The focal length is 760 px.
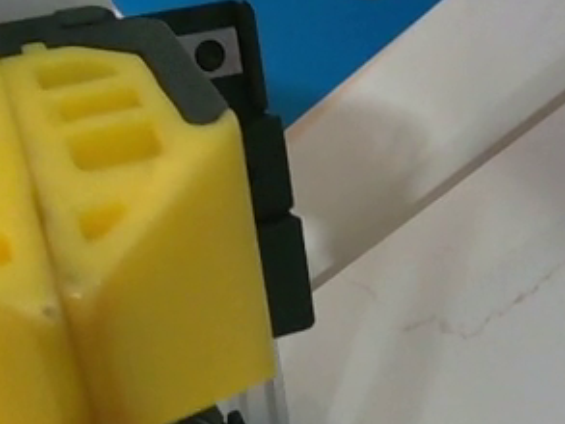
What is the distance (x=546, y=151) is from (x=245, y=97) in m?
0.55

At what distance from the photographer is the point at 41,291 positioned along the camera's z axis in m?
0.06

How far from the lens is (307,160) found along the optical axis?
0.74 meters

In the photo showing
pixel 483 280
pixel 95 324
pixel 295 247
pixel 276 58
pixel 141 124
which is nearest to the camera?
pixel 95 324

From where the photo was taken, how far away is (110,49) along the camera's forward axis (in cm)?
10.8

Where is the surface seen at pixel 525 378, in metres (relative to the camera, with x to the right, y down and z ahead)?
(0.145, 0.101, 0.460)

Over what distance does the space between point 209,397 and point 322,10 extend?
647 millimetres

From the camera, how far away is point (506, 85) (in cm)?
73.7

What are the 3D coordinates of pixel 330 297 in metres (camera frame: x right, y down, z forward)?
(0.043, 0.080, 0.702)

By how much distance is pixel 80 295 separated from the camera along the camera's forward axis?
0.06m

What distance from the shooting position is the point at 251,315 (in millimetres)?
88

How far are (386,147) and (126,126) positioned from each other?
672 millimetres

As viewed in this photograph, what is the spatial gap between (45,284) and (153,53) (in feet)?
0.17

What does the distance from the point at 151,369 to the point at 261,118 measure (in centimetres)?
8.6

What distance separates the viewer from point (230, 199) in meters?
0.09

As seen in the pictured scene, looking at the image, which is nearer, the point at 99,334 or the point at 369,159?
the point at 99,334

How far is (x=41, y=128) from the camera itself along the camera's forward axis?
3.41 inches

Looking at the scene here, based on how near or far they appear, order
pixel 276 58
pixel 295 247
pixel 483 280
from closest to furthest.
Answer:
pixel 295 247 → pixel 483 280 → pixel 276 58

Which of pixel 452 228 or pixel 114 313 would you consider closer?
pixel 114 313

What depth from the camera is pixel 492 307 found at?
535 mm

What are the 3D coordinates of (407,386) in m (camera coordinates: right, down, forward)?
(0.086, 0.122, 0.525)
